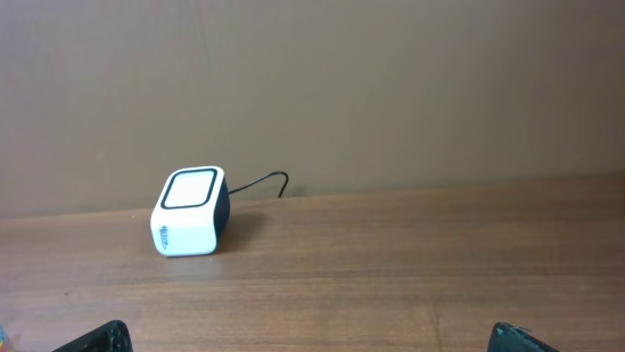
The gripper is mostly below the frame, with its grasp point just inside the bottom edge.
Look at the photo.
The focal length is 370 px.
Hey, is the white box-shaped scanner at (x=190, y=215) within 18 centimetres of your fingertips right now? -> no
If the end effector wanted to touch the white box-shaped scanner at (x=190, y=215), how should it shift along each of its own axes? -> left 16.0 centimetres / down 14.6 centimetres / forward 36.5 centimetres
